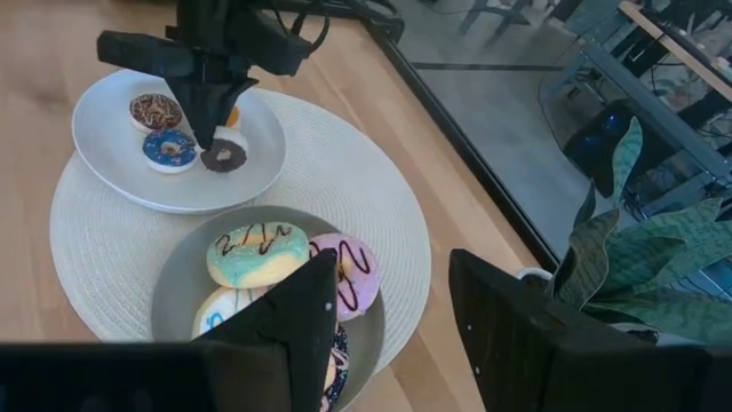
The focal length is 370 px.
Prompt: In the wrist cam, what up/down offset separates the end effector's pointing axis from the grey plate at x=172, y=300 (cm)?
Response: down by 11.1 cm

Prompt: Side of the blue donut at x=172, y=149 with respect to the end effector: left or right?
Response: left

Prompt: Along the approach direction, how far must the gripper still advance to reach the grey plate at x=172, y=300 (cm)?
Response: 14.2 cm

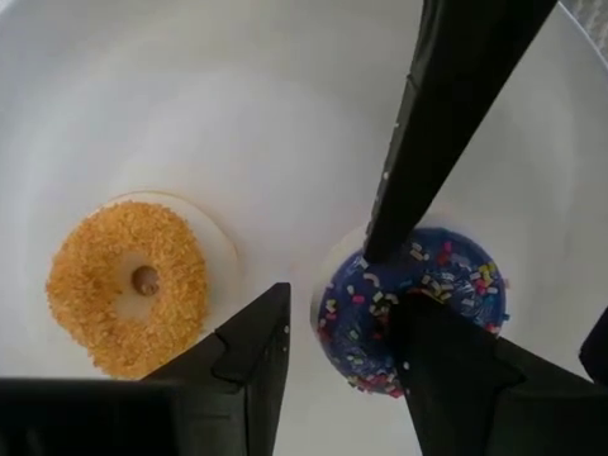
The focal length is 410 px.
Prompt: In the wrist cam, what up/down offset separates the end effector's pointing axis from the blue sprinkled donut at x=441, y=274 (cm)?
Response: up by 1.5 cm

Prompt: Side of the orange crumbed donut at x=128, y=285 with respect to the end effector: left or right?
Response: left

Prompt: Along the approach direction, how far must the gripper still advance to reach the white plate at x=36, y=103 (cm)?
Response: 1.9 cm

